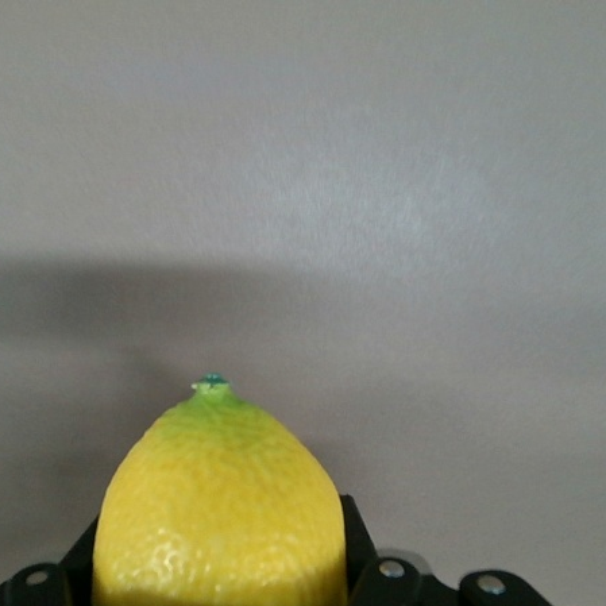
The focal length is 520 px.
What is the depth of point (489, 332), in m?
0.207
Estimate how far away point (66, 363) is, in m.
0.204
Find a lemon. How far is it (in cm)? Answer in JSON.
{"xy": [219, 552], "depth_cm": 9.7}
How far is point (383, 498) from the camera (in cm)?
21.5
